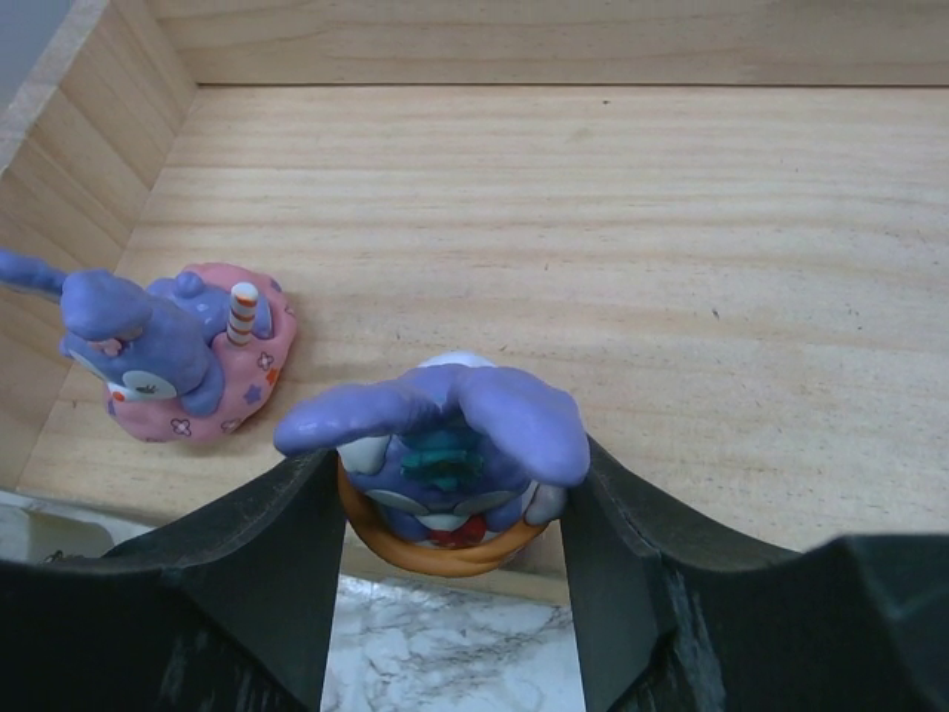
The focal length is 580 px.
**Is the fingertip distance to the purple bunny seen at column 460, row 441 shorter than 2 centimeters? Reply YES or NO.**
NO

